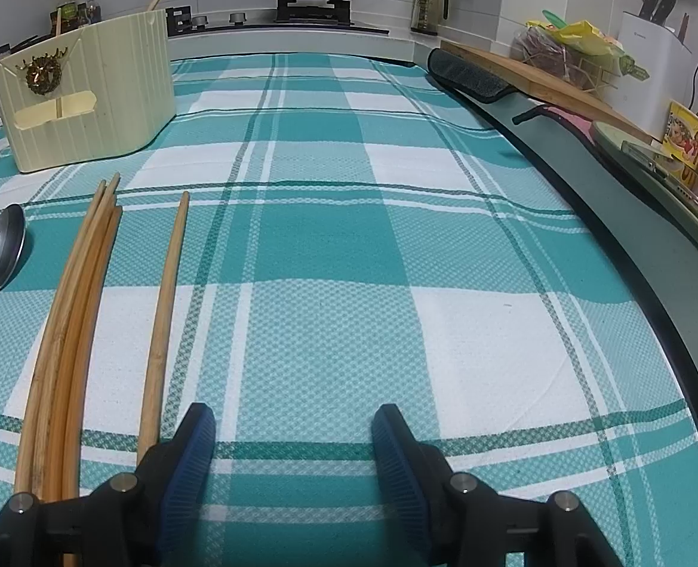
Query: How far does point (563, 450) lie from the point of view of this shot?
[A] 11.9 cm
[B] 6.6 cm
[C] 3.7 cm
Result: A
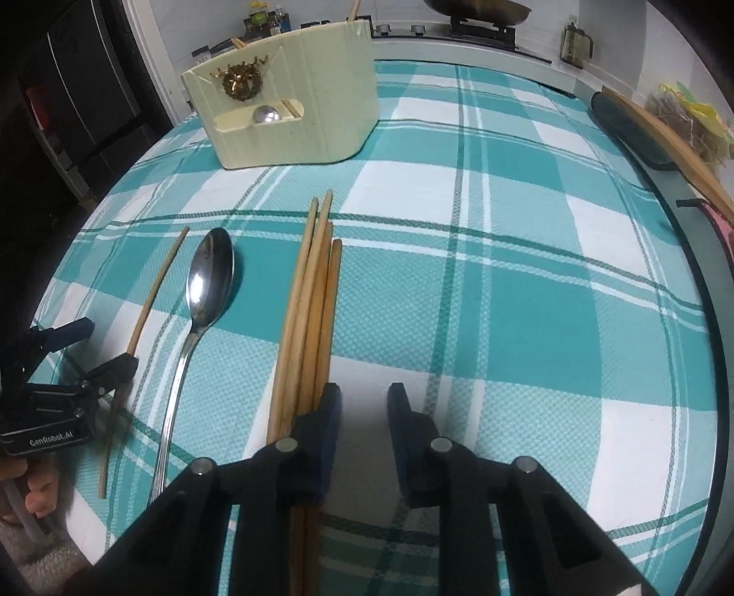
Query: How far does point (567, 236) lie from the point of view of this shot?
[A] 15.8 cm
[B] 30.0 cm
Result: A
